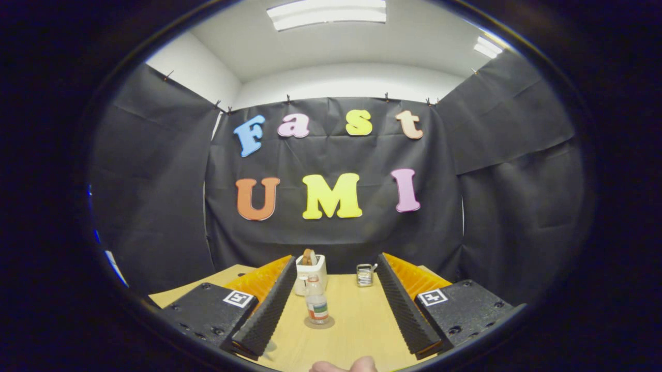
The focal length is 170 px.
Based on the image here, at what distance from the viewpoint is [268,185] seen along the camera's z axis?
1.046m

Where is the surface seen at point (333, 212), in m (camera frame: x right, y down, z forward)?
(-0.009, 0.129, 0.966)

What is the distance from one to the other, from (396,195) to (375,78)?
1.807m

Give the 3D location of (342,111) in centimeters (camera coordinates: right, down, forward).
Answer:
(5.1, -70.0, 115.0)

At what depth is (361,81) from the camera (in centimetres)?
163.4

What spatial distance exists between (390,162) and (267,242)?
3.136 ft

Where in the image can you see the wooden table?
(357, 321)

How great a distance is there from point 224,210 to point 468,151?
1.736m

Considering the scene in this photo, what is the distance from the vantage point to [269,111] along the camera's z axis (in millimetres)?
1234

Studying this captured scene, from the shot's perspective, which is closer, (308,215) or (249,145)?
(308,215)

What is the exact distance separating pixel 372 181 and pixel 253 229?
2.706 feet

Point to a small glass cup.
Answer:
(364,275)

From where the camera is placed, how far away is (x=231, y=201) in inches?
41.27

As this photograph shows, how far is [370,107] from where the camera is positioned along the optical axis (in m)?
1.151

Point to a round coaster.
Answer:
(319, 323)

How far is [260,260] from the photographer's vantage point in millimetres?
924

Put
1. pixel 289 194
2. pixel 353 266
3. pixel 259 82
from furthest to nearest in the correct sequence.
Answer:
pixel 259 82
pixel 289 194
pixel 353 266

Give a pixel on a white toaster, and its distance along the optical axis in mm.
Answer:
(309, 270), 573 mm

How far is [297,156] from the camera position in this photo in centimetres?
108.0

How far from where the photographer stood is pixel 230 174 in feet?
3.647

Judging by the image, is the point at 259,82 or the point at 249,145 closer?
the point at 249,145

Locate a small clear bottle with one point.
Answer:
(316,304)
